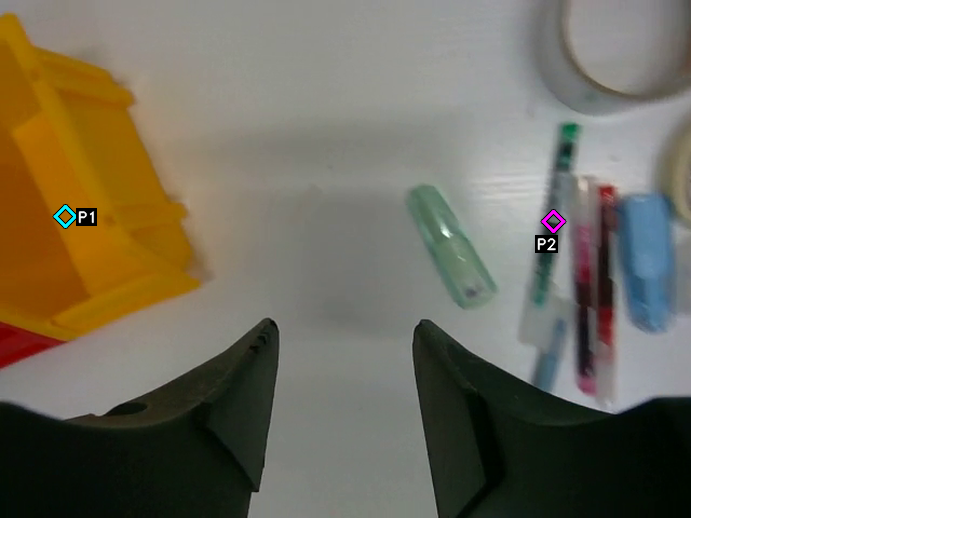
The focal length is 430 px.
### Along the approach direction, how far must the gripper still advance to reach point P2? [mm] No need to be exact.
109 mm

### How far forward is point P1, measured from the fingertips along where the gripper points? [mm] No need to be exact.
167 mm

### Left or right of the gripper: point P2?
right

